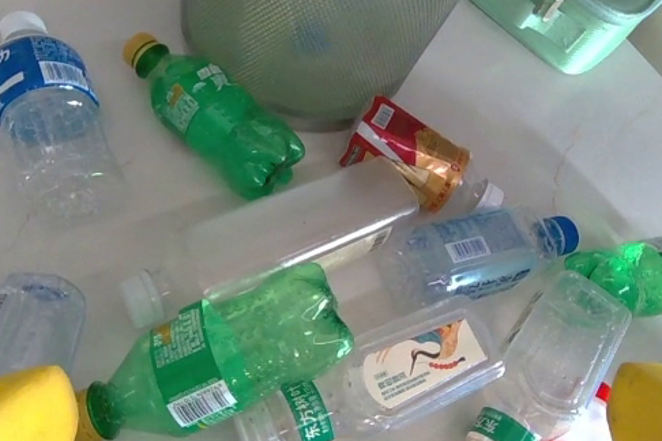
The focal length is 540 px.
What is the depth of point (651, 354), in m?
0.437
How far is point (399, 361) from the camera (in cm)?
31.3
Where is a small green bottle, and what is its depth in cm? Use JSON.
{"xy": [655, 275], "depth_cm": 40.5}
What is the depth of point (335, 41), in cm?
37.3
